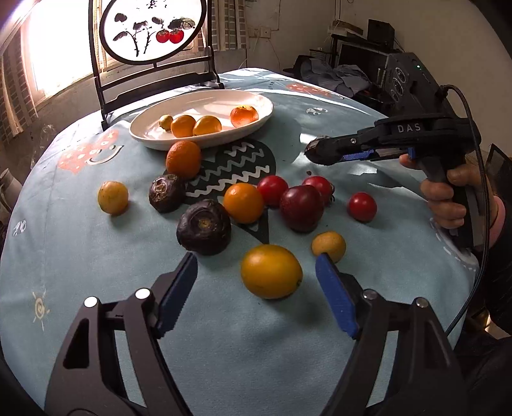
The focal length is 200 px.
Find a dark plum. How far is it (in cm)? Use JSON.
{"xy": [301, 208], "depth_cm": 15.6}
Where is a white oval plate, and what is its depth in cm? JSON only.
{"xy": [256, 123], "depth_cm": 25.2}
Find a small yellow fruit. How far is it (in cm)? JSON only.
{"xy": [328, 246], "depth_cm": 14.3}
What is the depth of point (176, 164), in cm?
20.1
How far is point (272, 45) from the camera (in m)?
1.088
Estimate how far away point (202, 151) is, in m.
0.261
